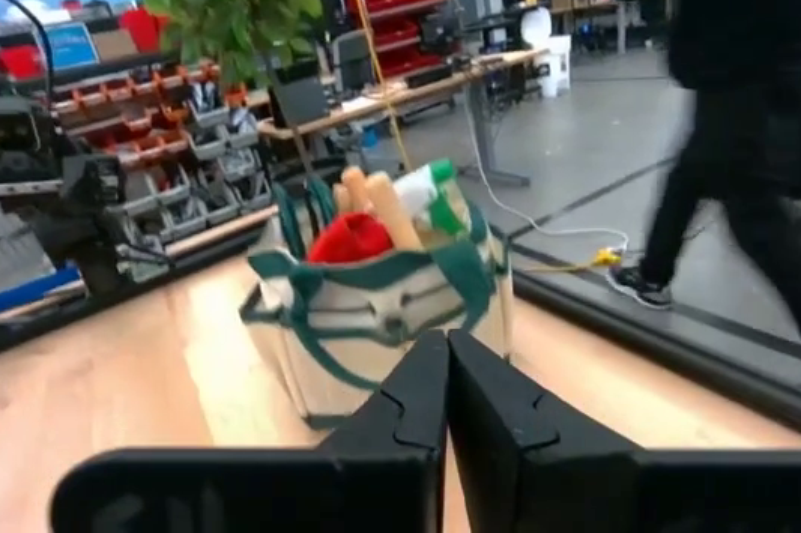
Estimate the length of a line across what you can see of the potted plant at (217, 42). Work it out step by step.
Physical size ≈ 18.6 cm
Endpoints: (166, 42), (308, 42)
Apparent size = 308 - 166 = 142 px
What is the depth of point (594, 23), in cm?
563.5
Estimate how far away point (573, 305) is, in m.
0.419
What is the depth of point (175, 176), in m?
2.237
